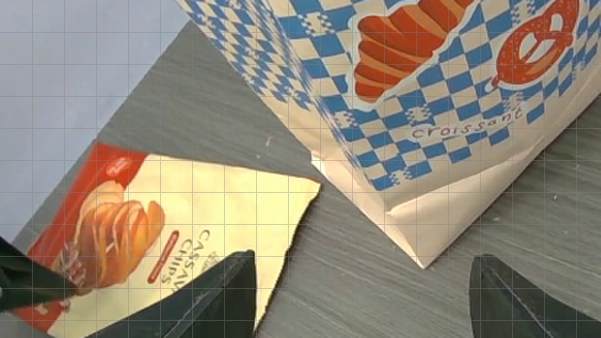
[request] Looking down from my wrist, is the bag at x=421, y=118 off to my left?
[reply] no
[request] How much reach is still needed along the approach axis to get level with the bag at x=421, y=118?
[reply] 5.2 inches
